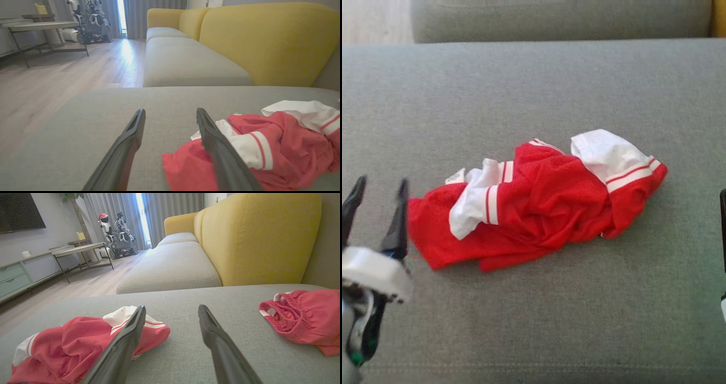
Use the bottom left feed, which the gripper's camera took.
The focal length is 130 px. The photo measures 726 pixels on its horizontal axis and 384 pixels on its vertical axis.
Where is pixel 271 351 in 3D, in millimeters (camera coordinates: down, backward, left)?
(88, -212, -169)

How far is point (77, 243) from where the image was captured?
2576 millimetres

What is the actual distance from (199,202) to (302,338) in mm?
3789

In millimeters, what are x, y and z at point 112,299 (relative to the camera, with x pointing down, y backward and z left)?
(2, -483, 212)

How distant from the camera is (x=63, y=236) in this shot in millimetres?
2608

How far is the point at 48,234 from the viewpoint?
2.323 m

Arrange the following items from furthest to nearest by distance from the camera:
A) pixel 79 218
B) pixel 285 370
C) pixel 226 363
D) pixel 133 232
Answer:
pixel 133 232 → pixel 79 218 → pixel 285 370 → pixel 226 363

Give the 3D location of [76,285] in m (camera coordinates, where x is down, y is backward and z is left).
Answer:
(-0.197, -1.896, 1.369)

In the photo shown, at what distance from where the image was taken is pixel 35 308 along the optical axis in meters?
1.450

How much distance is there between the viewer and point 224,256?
0.596 m

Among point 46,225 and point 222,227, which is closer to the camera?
point 222,227

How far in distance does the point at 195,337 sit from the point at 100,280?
79.63 inches

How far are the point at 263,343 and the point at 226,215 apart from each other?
569mm

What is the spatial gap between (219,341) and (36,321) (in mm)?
609

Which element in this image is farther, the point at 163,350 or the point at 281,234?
the point at 281,234

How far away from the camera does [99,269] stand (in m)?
2.526

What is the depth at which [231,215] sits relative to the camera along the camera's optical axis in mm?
504

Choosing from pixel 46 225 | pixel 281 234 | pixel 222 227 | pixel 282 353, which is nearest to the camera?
pixel 282 353

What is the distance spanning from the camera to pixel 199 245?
1.289m

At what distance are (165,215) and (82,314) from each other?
3.640m

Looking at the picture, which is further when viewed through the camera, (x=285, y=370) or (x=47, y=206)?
(x=47, y=206)

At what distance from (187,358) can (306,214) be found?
60.3cm

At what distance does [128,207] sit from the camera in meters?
3.281
